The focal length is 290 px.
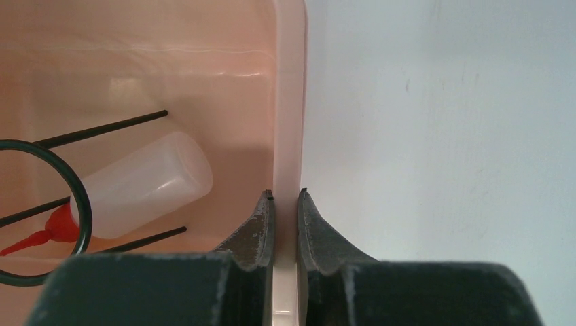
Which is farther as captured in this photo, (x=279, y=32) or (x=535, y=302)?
(x=535, y=302)

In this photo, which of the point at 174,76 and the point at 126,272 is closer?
the point at 126,272

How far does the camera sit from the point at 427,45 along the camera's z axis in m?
0.256

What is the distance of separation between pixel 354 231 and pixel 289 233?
0.167 m

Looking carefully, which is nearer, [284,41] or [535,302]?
[284,41]

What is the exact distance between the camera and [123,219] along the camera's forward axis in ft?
0.770

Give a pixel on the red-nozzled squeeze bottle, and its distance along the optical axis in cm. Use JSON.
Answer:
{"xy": [136, 187], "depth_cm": 22.9}

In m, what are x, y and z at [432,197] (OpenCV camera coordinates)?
(0.132, 0.032, 0.272)

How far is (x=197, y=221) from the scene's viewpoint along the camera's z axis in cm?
28.3

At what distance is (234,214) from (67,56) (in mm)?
211

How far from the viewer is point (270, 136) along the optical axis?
269mm

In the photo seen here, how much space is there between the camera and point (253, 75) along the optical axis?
10.30 inches

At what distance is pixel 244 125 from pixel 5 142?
16.1cm

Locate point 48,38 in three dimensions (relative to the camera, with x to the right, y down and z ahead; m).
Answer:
(-0.220, -0.113, 0.263)

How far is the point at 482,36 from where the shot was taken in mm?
253

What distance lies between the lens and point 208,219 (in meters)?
0.283

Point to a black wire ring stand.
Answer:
[41,210]

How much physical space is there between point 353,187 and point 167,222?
0.182 metres

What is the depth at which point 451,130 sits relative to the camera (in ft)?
0.866
